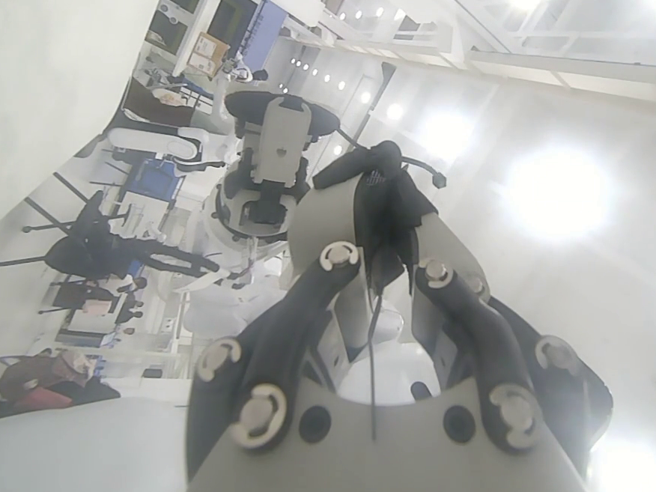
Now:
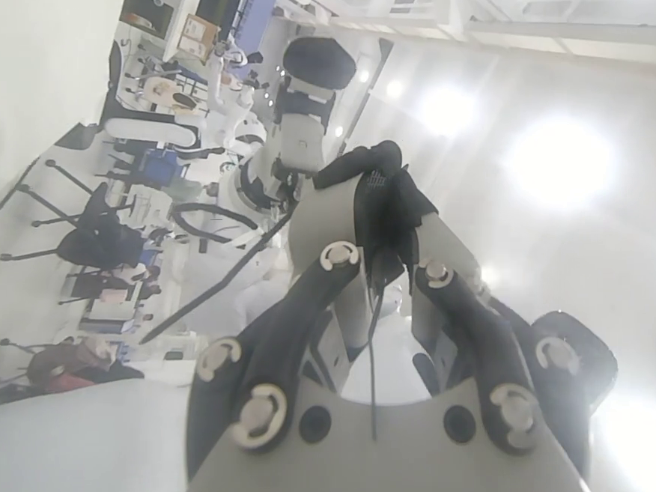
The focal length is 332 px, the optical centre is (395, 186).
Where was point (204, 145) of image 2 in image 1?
[205, 158]
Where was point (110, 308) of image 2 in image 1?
[91, 319]
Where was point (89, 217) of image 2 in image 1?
[81, 225]
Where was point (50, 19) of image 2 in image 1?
[87, 43]
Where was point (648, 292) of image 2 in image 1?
[641, 326]
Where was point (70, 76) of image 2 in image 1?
[94, 94]
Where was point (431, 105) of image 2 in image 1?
[431, 129]
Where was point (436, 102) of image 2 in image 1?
[435, 127]
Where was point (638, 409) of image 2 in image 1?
[632, 449]
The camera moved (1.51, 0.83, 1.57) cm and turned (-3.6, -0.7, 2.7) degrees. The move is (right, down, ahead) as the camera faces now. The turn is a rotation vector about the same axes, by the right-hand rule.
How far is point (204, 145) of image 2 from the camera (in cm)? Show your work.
In image 1: (205, 158)
Lens distortion: small
Corrected for the turn = (205, 158) rotated by (3.6, 0.7, -2.7) degrees = (208, 146)
Shift in x = 208 - 204 = 4 px, too small to triangulate
Estimated depth ≈ 236.6 cm
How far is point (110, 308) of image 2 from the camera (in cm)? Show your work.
In image 1: (91, 319)
Lens distortion: small
Corrected for the turn = (91, 319) rotated by (3.6, 0.7, -2.7) degrees = (111, 308)
Shift in x = 111 - 110 = 1 px, too small to triangulate
Estimated depth ≈ 411.9 cm
